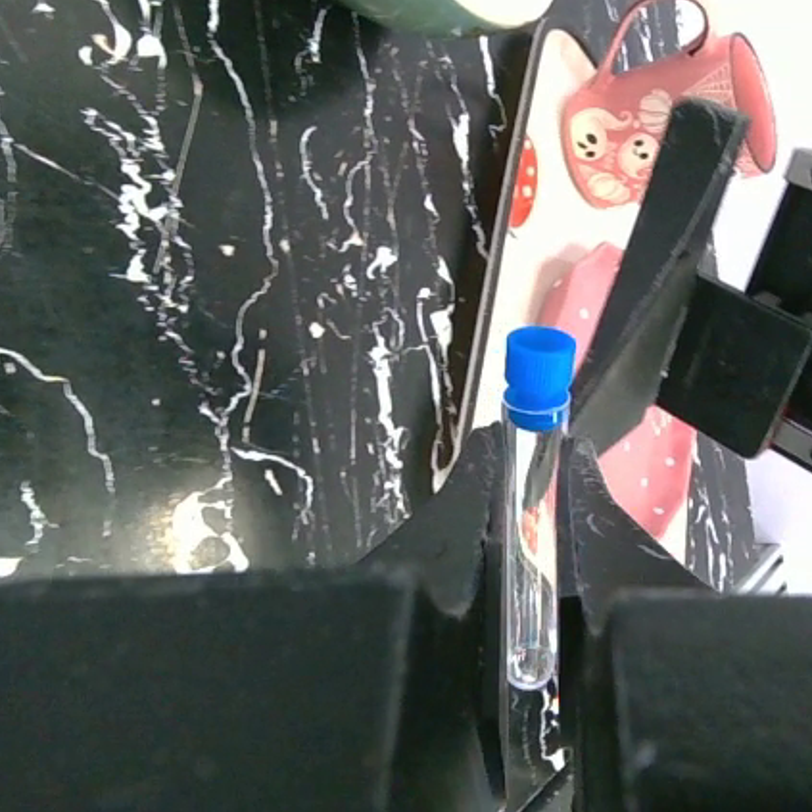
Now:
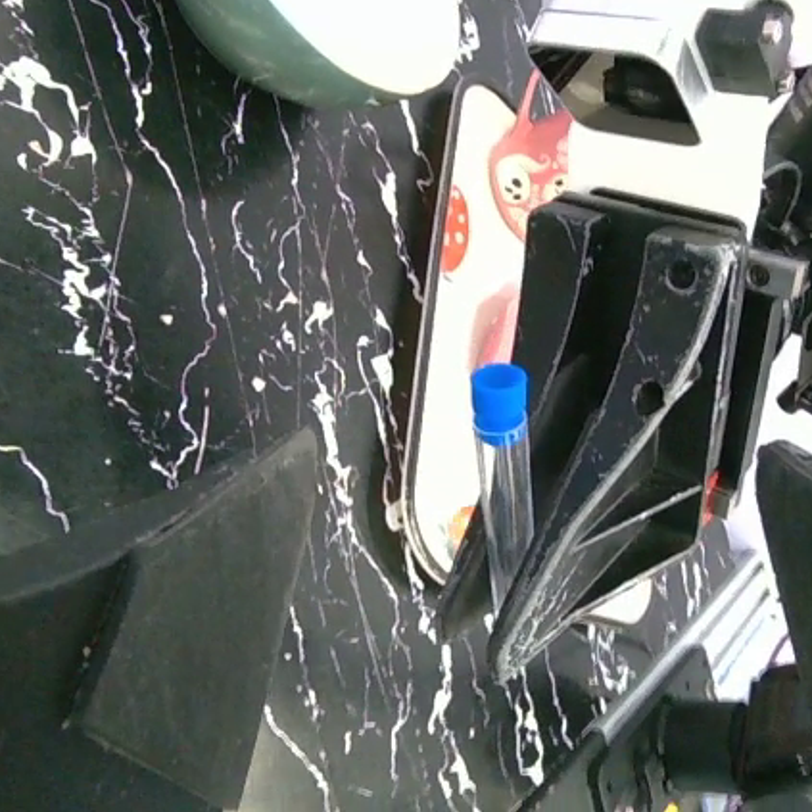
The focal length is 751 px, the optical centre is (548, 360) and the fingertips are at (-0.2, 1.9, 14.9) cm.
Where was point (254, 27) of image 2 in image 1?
out of view
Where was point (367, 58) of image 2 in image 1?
out of view
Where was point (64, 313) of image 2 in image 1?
[119, 233]
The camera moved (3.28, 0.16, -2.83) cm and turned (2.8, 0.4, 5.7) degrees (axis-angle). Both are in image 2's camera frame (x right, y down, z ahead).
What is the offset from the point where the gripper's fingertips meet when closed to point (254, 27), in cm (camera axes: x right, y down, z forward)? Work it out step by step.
Same point in image 1: out of view, so can't triangulate
Estimated depth ≈ 30.9 cm
Right of the camera = (x - centre x) * depth / focal length = (254 - 548) * 30.9 / 751 = -12.1 cm
Down from the camera = (y - centre y) * depth / focal length = (27 - 360) * 30.9 / 751 = -13.7 cm
From the fingertips = (right, down, depth) - fingertips = (-12.1, -13.7, 30.9) - (-0.2, 1.9, 14.9) = (-11.9, -15.6, 16.0) cm
Between the fingers? no
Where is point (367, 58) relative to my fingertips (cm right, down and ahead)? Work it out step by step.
Same point in image 1: out of view, so can't triangulate
Estimated depth ≈ 33.6 cm
Right of the camera = (x - centre x) * depth / focal length = (367 - 548) * 33.6 / 751 = -8.1 cm
Down from the camera = (y - centre y) * depth / focal length = (58 - 360) * 33.6 / 751 = -13.5 cm
From the fingertips = (right, down, depth) - fingertips = (-8.1, -13.5, 33.6) - (-0.2, 1.9, 14.9) = (-7.9, -15.4, 18.7) cm
Between the fingers? no
